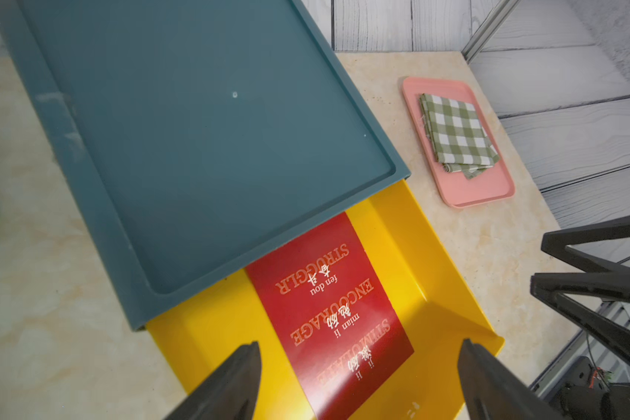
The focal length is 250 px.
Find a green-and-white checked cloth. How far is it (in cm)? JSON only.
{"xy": [465, 150], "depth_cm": 55.1}
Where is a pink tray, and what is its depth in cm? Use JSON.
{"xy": [462, 192], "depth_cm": 52.5}
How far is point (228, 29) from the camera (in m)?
0.186
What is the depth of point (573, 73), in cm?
56.3
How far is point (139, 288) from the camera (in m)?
0.117
